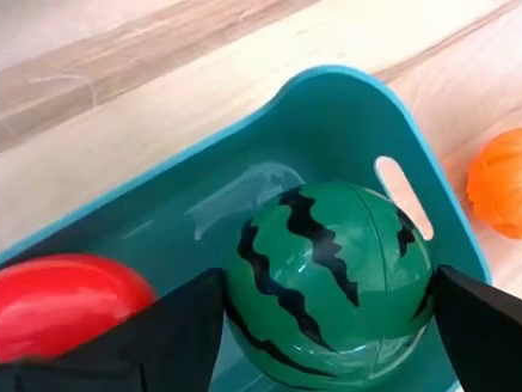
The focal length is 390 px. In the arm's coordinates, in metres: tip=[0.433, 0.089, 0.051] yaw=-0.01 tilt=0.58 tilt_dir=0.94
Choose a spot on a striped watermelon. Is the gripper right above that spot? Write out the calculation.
Striped watermelon: at (324, 281)
Spot straight below the gripper: (328, 282)
Gap right in the image ≈ -0.011 m
Gap up in the image ≈ 0.001 m
Image right, in the arm's axes = (cos(yaw), sin(yaw)) = (cos(-0.01), sin(-0.01)) = (1.000, -0.010)
Image up, in the arm's axes = (-sin(yaw), cos(yaw)) = (0.010, 1.000)
Move = gap right · image right + gap up · image up = -0.011 · (1.000, -0.010) + 0.001 · (0.010, 1.000) = (-0.011, 0.001) m
New position = tip + move = (0.433, 0.089) + (-0.011, 0.001) = (0.422, 0.090) m
Distance to move = √((-0.011)² + 0.001²) = 0.011 m
Lined up (within 0.02 m)? 0.011 < 0.02, so yes
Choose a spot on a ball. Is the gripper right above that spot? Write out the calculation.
Ball: at (415, 293)
Spot straight below the gripper: (328, 282)
Gap right in the image ≈ 0.012 m
Gap up in the image ≈ -0.002 m
Image right, in the arm's axes = (cos(yaw), sin(yaw)) = (cos(-0.01), sin(-0.01)) = (1.000, -0.010)
Image up, in the arm's axes = (-sin(yaw), cos(yaw)) = (0.010, 1.000)
Move = gap right · image right + gap up · image up = 0.012 · (1.000, -0.010) + (-0.002) · (0.010, 1.000) = (0.012, -0.002) m
New position = tip + move = (0.433, 0.089) + (0.012, -0.002) = (0.445, 0.087) m
Distance to move = √(0.012² + (-0.002)²) = 0.012 m
Lined up (within 0.02 m)? 0.012 < 0.02, so yes
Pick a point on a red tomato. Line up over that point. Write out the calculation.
Red tomato: at (38, 304)
Spot straight below the gripper: (328, 282)
Gap right in the image ≈ -0.069 m
Gap up in the image ≈ -0.004 m
Image right, in the arm's axes = (cos(yaw), sin(yaw)) = (cos(-0.01), sin(-0.01)) = (1.000, -0.010)
Image up, in the arm's axes = (-sin(yaw), cos(yaw)) = (0.010, 1.000)
Move = gap right · image right + gap up · image up = -0.069 · (1.000, -0.010) + (-0.004) · (0.010, 1.000) = (-0.069, -0.003) m
New position = tip + move = (0.433, 0.089) + (-0.069, -0.003) = (0.364, 0.086) m
Distance to move = √((-0.069)² + (-0.003)²) = 0.069 m
Lined up already (within 0.02 m)? 0.069 ≥ 0.02, so no
